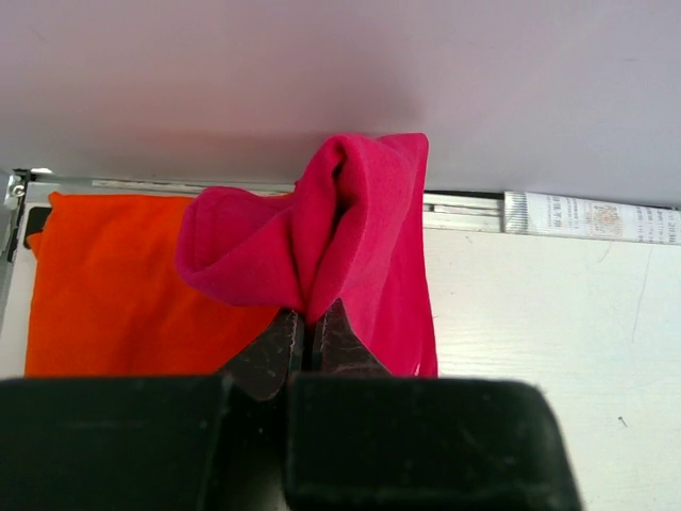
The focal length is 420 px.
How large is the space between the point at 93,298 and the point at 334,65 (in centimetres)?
22.3

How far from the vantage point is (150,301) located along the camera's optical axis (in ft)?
0.968

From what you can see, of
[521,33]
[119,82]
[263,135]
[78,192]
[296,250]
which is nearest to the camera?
[296,250]

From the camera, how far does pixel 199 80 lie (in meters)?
0.244

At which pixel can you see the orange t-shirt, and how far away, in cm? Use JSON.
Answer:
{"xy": [117, 287], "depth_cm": 29.3}

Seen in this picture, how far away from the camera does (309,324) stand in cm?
11.6

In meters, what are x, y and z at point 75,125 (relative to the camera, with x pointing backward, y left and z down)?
(-0.280, 0.174, -0.091)

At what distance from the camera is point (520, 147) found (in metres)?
0.329

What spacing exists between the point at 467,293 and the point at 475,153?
120 mm

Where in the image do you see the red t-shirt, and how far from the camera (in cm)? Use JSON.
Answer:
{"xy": [330, 234], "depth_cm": 12.4}

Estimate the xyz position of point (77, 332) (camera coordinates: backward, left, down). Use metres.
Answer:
(-0.281, 0.174, 0.050)

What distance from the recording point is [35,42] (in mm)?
213

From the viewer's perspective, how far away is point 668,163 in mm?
352

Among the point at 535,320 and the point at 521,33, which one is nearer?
the point at 521,33

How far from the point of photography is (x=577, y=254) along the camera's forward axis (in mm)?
401

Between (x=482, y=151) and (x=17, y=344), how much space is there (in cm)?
38.3

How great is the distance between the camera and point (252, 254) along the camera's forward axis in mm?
121

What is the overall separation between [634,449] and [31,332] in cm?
48.9

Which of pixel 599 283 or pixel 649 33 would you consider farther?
pixel 599 283

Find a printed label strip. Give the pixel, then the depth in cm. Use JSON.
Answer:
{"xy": [592, 218], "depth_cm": 42.6}
